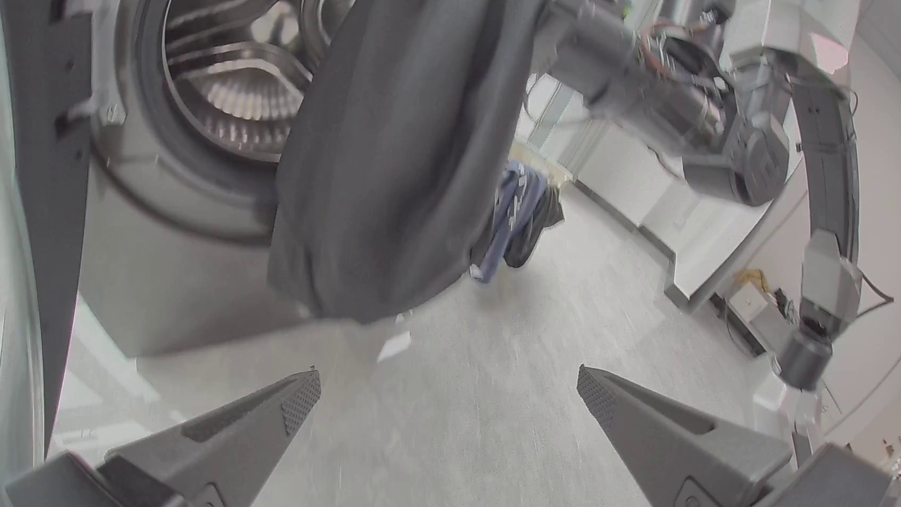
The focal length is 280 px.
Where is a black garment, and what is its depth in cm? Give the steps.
Location: (548, 213)
Edges: (512, 267), (559, 197)
Size in the image = sqrt((559 - 512)**2 + (267 - 197)**2) = 84 px
Real size ~ 25.6 cm
Distance = focal length * real size / size in the image = 280 * 25.6 / 84 = 85.3 cm
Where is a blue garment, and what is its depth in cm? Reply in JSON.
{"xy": [520, 190], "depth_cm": 62.1}
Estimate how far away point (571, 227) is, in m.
1.544
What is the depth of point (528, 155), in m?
0.974
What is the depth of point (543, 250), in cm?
116.4
